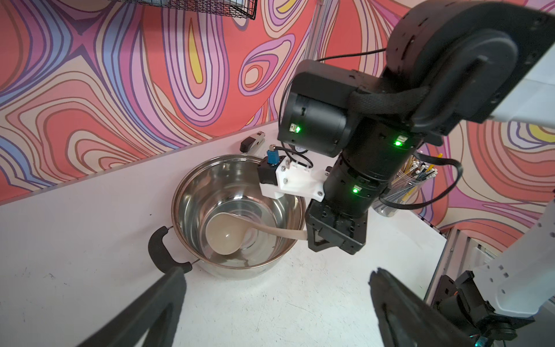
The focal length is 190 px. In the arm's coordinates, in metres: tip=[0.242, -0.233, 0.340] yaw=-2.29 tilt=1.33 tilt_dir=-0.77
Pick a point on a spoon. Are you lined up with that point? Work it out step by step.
Spoon: pixel (223, 235)
Where the gripper would land if it went straight down: below the picture
Gap right in the picture ≈ -0.060 m
Gap up in the picture ≈ 0.175 m
Picture right, in the arm's axes = (cos(yaw), sin(yaw)) = (cos(-2.29), sin(-2.29)) = (-0.659, -0.752)
Picture up, in the arm's axes = (-sin(yaw), cos(yaw)) = (0.752, -0.659)
Move = gap right * picture right + gap up * picture up = -0.060 * (-0.659, -0.752) + 0.175 * (0.752, -0.659) = (0.171, -0.070) m
New position = tip + move = (0.242, -0.233) + (0.171, -0.070) = (0.413, -0.303) m
Distance to move = sqrt(0.171^2 + (-0.070)^2) = 0.185 m
Lined up (within 0.02 m)? 0.185 >= 0.02, so no
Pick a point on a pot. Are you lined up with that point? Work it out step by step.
Pot: pixel (192, 192)
Where the gripper would land if it went straight down: below the picture
Gap right in the picture ≈ -0.140 m
Gap up in the picture ≈ 0.245 m
Picture right, in the arm's axes = (cos(yaw), sin(yaw)) = (cos(-2.29), sin(-2.29)) = (-0.659, -0.752)
Picture up, in the arm's axes = (-sin(yaw), cos(yaw)) = (0.752, -0.659)
Move = gap right * picture right + gap up * picture up = -0.140 * (-0.659, -0.752) + 0.245 * (0.752, -0.659) = (0.276, -0.056) m
New position = tip + move = (0.242, -0.233) + (0.276, -0.056) = (0.518, -0.289) m
Distance to move = sqrt(0.276^2 + (-0.056)^2) = 0.282 m
Lined up (within 0.02 m)? 0.282 >= 0.02, so no
